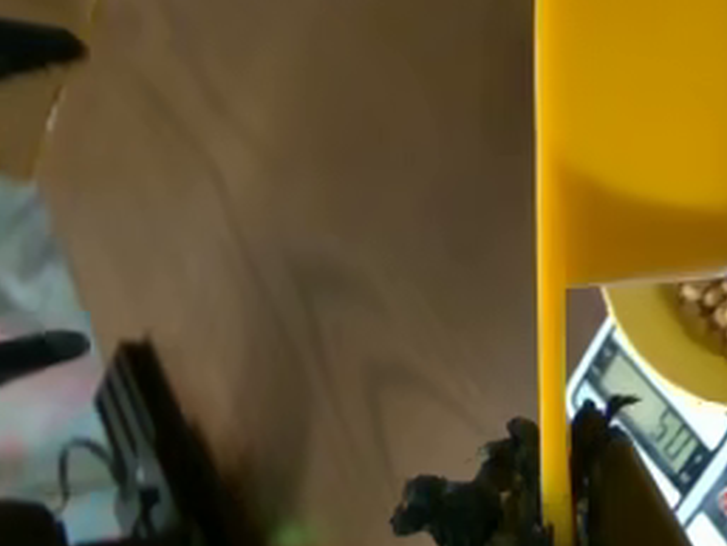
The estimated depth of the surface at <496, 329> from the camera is 45.5 centimeters.
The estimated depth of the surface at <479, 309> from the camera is 46.6 centimeters.
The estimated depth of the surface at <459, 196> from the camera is 48.7 centimeters.
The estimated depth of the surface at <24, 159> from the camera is 104.8 centimeters.
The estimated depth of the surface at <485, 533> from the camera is 7.9 centimeters.
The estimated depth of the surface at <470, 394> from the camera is 46.6 centimeters.
